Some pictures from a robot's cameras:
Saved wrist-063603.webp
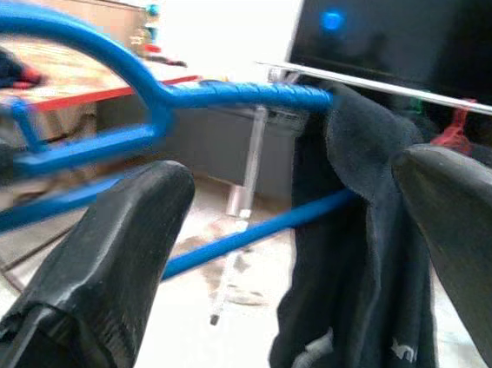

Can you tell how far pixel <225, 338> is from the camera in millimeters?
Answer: 998 mm
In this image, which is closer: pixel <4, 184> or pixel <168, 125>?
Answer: pixel <4, 184>
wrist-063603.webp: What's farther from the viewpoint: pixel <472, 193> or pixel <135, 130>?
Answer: pixel <135, 130>
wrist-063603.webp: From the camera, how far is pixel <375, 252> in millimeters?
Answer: 145 mm
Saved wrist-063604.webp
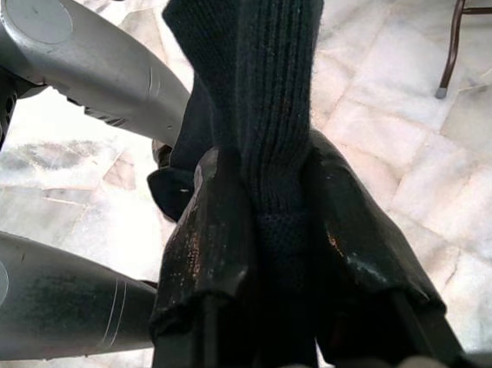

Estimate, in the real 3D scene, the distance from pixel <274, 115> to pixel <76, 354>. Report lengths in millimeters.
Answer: 331 mm
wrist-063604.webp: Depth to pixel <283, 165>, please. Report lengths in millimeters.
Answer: 66 mm
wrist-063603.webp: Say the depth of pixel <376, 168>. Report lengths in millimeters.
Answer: 147 mm
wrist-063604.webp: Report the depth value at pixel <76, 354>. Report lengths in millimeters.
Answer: 303 mm
